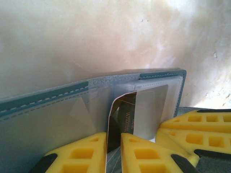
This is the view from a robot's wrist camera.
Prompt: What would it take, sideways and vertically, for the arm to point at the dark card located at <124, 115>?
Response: right by 0.7 centimetres, up by 1.6 centimetres

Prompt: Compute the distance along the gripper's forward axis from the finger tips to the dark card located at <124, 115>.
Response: 0.5 centimetres

